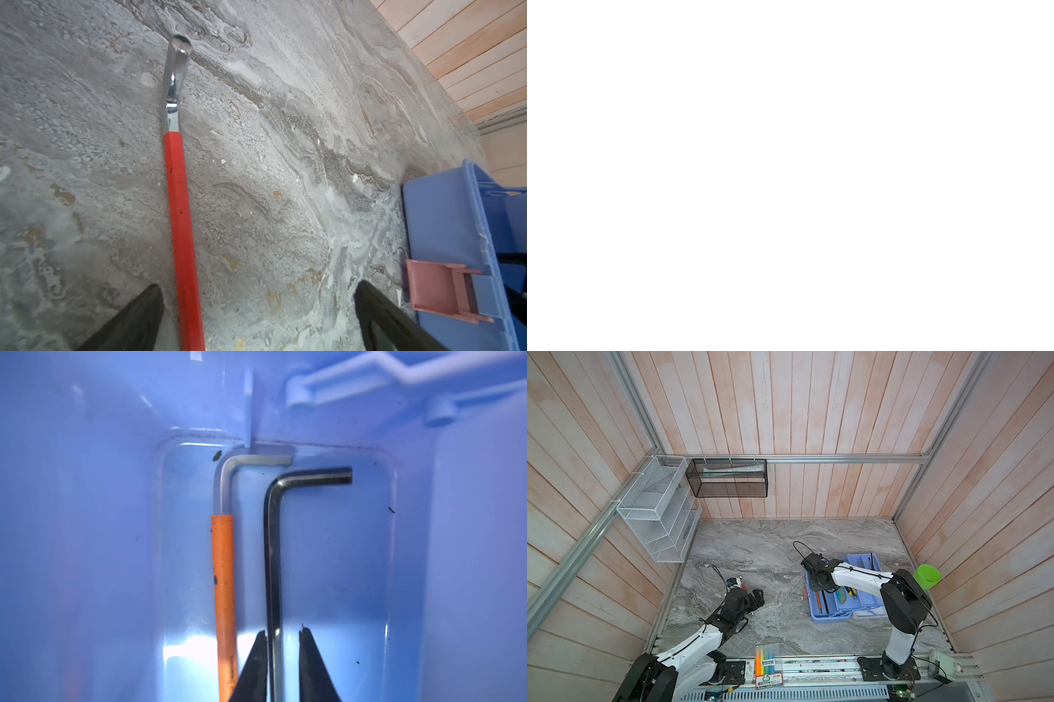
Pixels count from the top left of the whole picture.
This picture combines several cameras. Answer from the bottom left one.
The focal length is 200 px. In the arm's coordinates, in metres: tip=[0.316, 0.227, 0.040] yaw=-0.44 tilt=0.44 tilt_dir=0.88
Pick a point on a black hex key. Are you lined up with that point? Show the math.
Black hex key: at (273, 551)
Spot straight below the gripper: (272, 617)
Offset right in the picture ≈ 0.000 m
Offset up in the picture ≈ 0.035 m
Picture right, in the arm's axes = (cos(yaw), sin(yaw)) = (cos(-0.44), sin(-0.44)) = (0.905, -0.426)
Picture up, in the arm's axes = (-sin(yaw), cos(yaw)) = (0.426, 0.905)
Move = offset right × picture right + offset up × picture up = 0.000 × (0.905, -0.426) + 0.035 × (0.426, 0.905) = (0.015, 0.032) m
Target = tip + move = (0.316, 0.227) + (0.015, 0.032) = (0.331, 0.259) m
Length of the move = √(0.015² + 0.032²) = 0.035 m
Lined up (within 0.02 m)? 0.035 ≥ 0.02, so no
